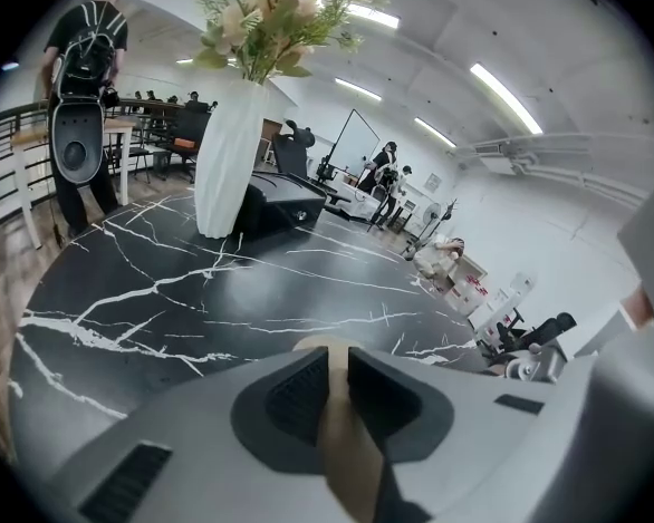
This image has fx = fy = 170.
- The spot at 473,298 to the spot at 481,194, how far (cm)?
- 314.6 cm
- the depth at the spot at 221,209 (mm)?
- 203 mm
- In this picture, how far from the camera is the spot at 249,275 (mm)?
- 208 mm
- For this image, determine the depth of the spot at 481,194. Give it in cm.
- 321.1 cm
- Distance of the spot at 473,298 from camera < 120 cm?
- nope
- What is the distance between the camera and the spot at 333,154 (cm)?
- 229.2 cm
